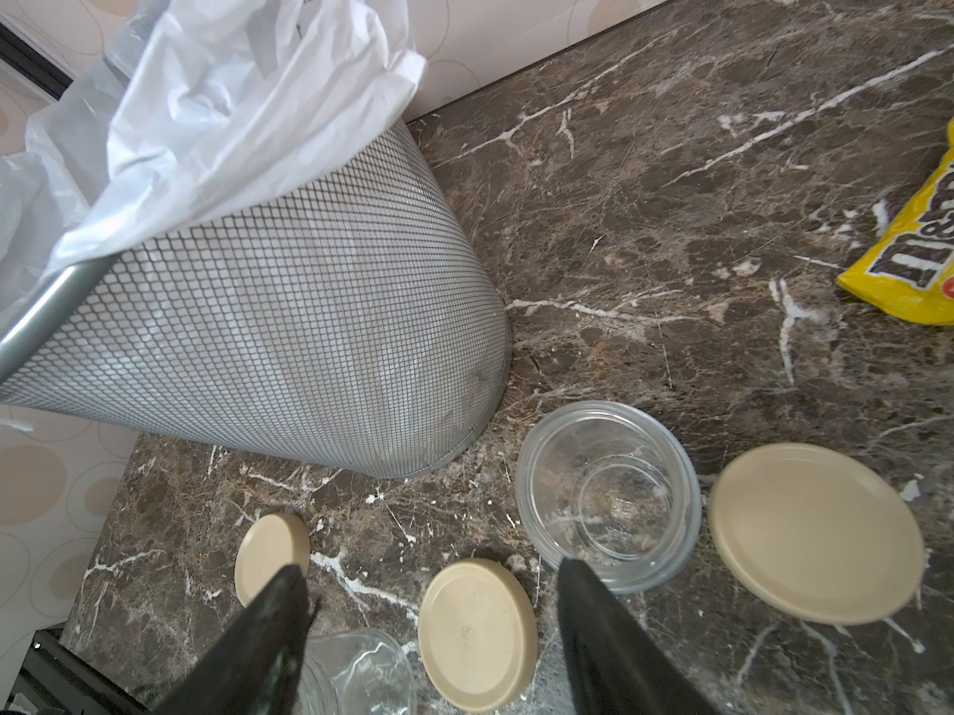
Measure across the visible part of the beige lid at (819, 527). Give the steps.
True size ~ 8.1 cm
Opposite edges: (779, 608), (853, 460)
Size in pixels = sqrt((853 - 779)**2 + (608 - 460)**2) = 165 px
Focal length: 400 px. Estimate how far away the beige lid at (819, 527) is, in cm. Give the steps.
Distance = focal length * true size / size in pixels = 400 * 8.1 / 165 = 19.6 cm
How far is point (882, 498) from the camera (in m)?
0.195
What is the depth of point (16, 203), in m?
0.239
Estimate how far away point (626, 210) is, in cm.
34.8
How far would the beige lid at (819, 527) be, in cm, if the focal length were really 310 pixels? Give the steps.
Distance = focal length * true size / size in pixels = 310 * 8.1 / 165 = 15.2 cm
